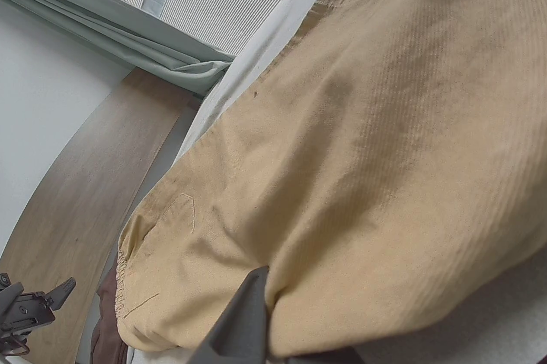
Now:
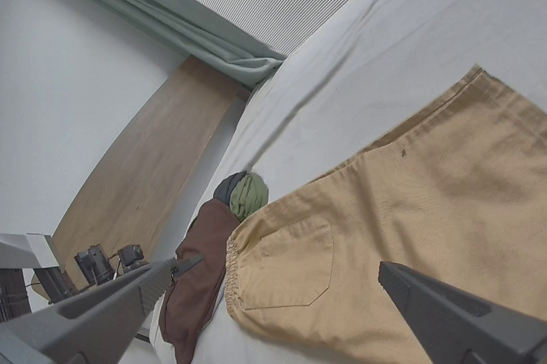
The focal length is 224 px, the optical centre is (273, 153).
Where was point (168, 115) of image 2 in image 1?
[109, 133]
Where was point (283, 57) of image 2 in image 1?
[231, 58]
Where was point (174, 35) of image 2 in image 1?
[115, 47]
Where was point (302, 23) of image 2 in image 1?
[248, 19]
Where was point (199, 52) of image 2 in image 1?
[142, 62]
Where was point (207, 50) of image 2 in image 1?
[150, 59]
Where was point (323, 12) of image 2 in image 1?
[269, 4]
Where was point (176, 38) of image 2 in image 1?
[117, 50]
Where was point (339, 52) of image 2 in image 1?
[271, 31]
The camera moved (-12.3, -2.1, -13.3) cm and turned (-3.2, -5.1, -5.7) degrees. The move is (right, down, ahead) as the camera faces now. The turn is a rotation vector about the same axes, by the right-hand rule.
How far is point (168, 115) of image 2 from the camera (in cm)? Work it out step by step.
Match in image 1: (109, 133)
Lens distortion: too large to triangulate
Depth by eye: about 109.7 cm
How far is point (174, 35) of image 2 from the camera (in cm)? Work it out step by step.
Match in image 1: (115, 47)
Lens distortion: too large to triangulate
Depth by eye: about 115.5 cm
